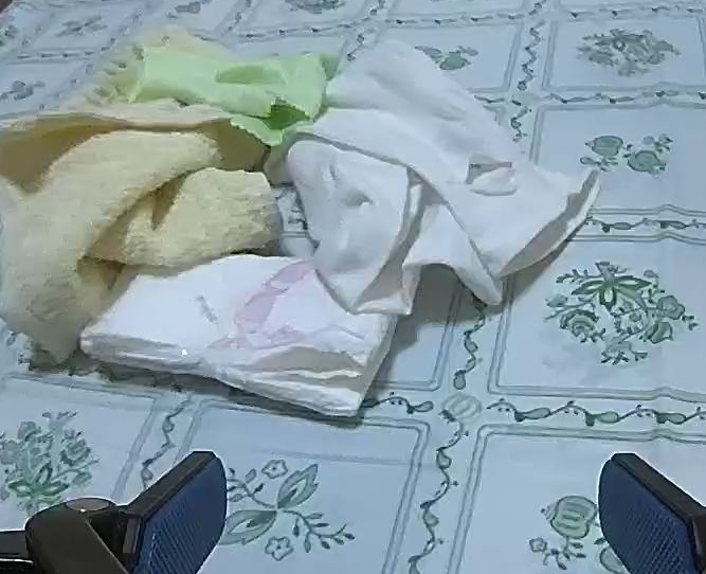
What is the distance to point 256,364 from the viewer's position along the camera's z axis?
26.8 centimetres

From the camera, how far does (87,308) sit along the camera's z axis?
292 millimetres

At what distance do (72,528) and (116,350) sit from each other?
0.674ft

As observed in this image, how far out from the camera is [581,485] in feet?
0.739

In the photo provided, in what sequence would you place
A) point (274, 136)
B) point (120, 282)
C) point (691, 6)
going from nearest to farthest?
point (120, 282) → point (274, 136) → point (691, 6)

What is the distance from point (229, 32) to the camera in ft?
1.621

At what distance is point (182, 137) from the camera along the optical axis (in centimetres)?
33.4

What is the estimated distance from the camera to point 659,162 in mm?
311

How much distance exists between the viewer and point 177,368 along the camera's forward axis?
280mm

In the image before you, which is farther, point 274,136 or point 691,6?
point 691,6

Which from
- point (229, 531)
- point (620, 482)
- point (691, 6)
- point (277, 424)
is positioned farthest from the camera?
point (691, 6)

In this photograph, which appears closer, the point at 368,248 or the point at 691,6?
the point at 368,248

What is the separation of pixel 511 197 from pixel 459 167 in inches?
0.90

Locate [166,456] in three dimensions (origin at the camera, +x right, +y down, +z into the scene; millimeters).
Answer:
(-66, 60, 272)

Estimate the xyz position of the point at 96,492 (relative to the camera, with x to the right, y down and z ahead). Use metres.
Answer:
(-0.092, 0.073, 0.267)

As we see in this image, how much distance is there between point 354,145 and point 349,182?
0.038m

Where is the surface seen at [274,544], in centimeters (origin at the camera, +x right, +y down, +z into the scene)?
(-2.5, 8.0, 23.9)

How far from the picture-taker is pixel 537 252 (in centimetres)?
28.6

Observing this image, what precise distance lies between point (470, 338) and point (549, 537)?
0.269ft

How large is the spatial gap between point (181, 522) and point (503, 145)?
0.232 metres

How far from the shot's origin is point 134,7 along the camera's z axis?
22.61 inches

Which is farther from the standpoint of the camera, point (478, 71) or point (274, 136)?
point (478, 71)

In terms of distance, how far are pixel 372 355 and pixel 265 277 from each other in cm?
5.9
